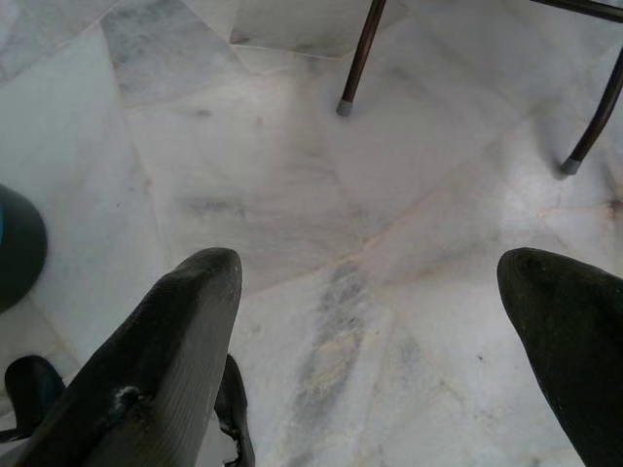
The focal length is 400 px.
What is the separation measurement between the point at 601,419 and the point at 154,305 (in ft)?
0.261

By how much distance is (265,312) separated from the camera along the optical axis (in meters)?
0.625

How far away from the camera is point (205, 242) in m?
0.639

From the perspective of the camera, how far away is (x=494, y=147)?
671mm

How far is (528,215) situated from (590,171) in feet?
0.452

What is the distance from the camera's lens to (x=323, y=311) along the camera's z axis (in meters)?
0.627

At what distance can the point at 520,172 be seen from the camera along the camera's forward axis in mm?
668

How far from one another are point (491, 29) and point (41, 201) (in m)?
0.842

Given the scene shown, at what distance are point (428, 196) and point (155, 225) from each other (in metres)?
0.449

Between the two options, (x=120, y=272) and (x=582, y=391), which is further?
(x=120, y=272)

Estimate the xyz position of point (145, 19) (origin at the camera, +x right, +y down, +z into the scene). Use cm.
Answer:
(-28.3, -35.5, 68.8)

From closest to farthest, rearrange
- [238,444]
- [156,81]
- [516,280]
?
[516,280] < [238,444] < [156,81]

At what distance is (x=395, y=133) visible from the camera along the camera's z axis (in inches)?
26.13

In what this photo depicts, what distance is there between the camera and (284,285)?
63.1 cm

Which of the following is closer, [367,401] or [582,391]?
[582,391]

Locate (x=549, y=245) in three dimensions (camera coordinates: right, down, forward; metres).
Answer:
(0.400, 0.034, 0.657)

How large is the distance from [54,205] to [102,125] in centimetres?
15.4

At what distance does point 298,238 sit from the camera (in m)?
0.640

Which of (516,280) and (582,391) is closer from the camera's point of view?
(582,391)

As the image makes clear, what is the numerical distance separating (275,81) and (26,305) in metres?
0.538

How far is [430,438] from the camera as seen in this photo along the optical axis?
601mm

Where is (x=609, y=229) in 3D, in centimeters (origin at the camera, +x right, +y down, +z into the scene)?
(50.8, 0.7, 66.7)

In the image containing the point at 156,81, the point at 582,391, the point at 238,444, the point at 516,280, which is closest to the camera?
the point at 582,391
